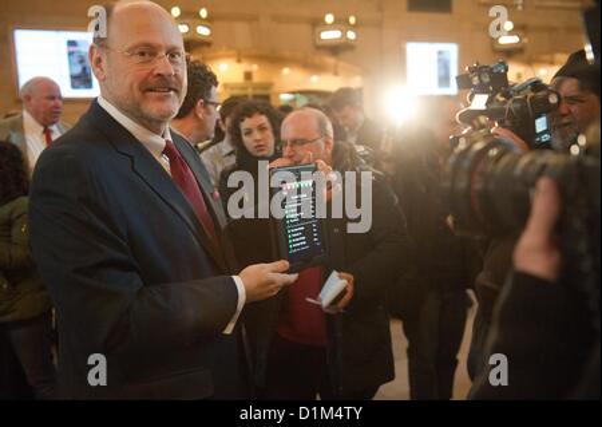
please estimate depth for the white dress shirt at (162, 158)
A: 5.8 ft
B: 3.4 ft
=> A
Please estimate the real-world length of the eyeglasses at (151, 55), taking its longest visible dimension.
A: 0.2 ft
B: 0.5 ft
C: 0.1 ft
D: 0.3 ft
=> B
